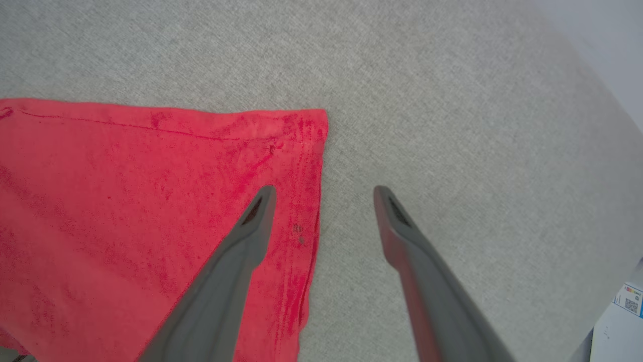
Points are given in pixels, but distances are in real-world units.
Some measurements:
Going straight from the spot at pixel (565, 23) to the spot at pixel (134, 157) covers 0.366 metres.
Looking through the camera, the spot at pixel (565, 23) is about 0.206 metres away.
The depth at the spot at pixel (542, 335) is 0.223 metres.
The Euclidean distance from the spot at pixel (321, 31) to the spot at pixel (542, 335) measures 0.336 metres.
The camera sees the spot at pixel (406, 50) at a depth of 0.178 metres.
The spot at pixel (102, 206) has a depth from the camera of 0.159 metres.
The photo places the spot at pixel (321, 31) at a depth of 0.168 metres.
